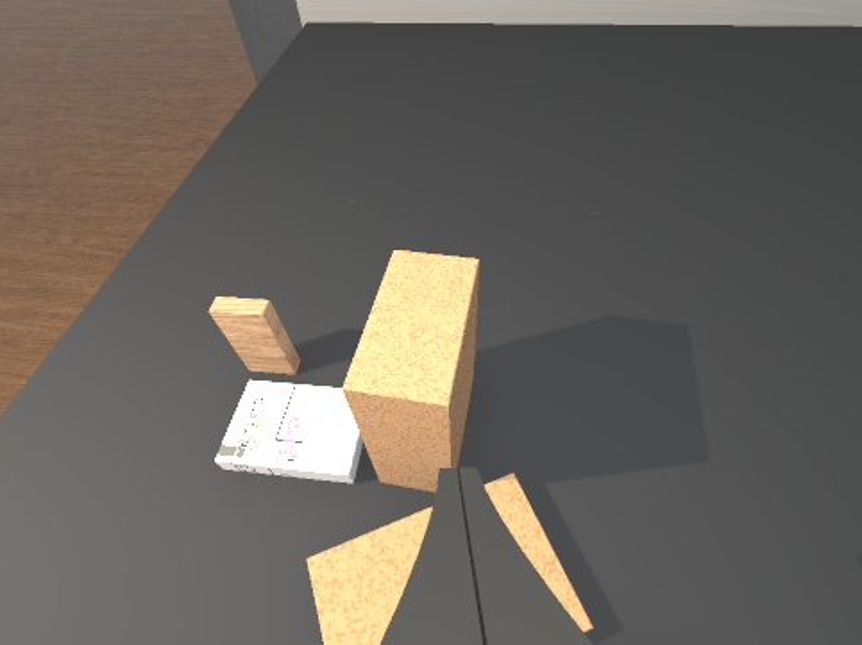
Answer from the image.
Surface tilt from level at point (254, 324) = 90°
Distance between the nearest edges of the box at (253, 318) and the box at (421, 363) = 10.3 cm
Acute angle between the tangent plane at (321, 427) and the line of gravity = 90°
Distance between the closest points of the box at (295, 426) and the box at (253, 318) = 1.9 cm
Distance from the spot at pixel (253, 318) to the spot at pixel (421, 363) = 17.3 cm
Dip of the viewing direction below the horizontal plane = 51°
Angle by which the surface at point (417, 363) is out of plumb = 90°
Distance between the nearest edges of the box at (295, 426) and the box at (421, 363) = 2.0 cm
